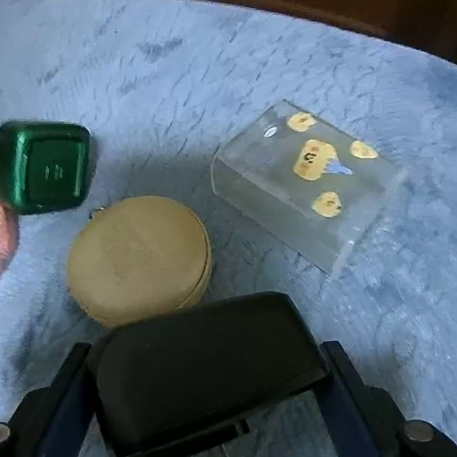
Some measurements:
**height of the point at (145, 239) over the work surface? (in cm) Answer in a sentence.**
Relative to the work surface, the height of the point at (145, 239) is 1.5cm.

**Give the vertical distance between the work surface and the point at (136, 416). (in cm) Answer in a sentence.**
Relative to the work surface, the height of the point at (136, 416) is 4.7cm.

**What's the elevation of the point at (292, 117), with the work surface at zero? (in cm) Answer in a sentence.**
The point at (292, 117) is 2.7cm above the work surface.

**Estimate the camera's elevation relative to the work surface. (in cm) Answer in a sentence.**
The camera is 13.9cm above the work surface.

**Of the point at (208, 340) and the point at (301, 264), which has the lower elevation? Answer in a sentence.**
The one that's lower is the point at (301, 264).

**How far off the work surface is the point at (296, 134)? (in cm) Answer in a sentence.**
The point at (296, 134) is 2.7cm above the work surface.

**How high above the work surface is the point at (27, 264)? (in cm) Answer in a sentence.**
Measured up from the work surface, the point at (27, 264) is at 0.0cm.

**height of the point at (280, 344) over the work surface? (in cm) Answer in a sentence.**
Measured up from the work surface, the point at (280, 344) is at 4.3cm.

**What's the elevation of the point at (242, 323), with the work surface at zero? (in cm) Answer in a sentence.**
Measured up from the work surface, the point at (242, 323) is at 4.4cm.

